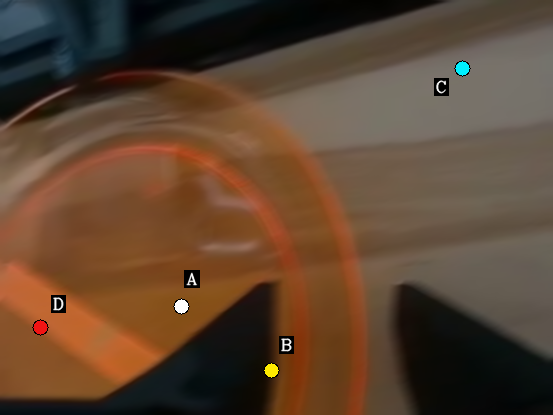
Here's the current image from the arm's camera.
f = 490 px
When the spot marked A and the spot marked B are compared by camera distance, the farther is the spot marked A.
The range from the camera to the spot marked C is 12 cm.
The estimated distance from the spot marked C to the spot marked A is 9 cm.
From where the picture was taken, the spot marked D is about 13 cm away.
